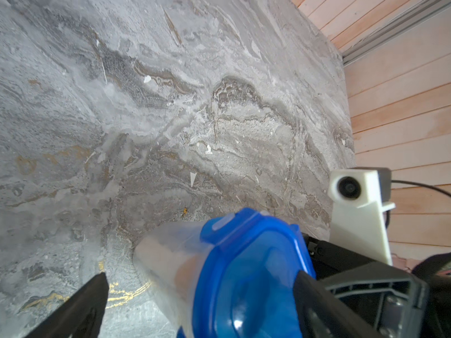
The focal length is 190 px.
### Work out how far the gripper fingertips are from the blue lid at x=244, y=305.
~31 millimeters.

